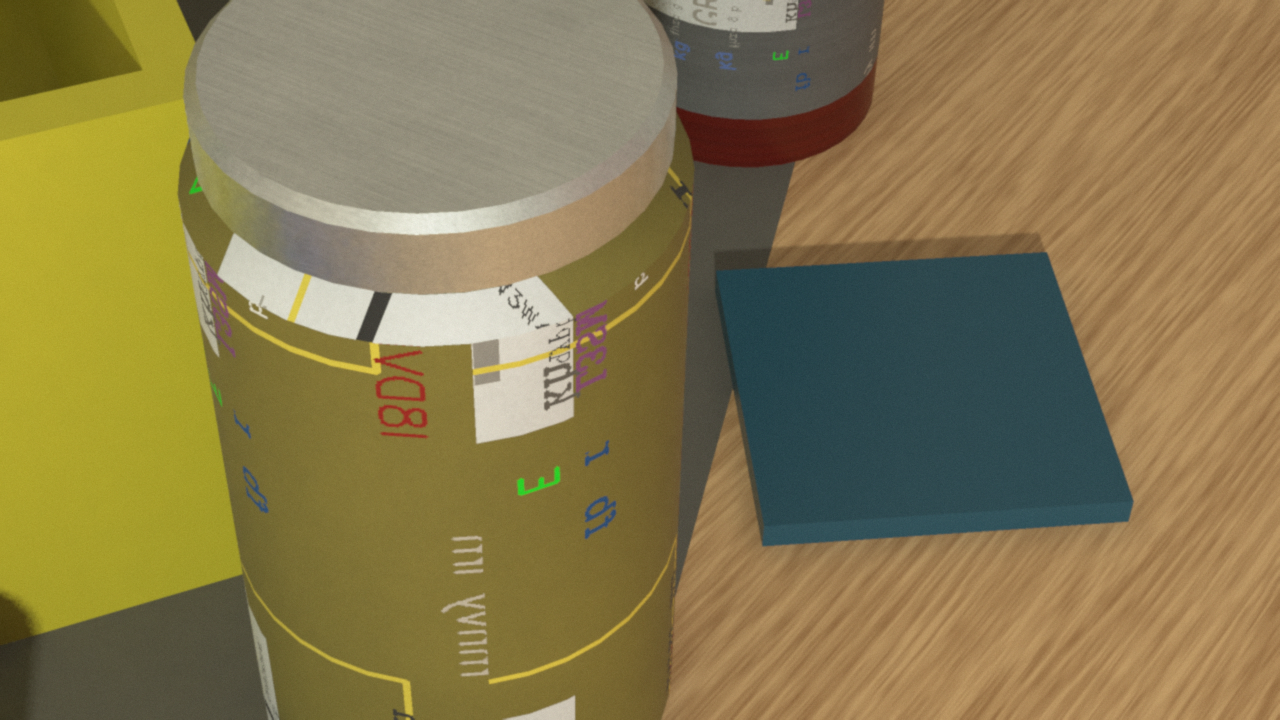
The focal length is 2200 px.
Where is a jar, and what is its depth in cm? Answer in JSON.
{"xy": [446, 348], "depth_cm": 30.8}
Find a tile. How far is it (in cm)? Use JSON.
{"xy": [915, 400], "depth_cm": 47.3}
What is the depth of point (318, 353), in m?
0.312
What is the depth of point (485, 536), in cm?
33.7
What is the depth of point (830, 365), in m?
0.480
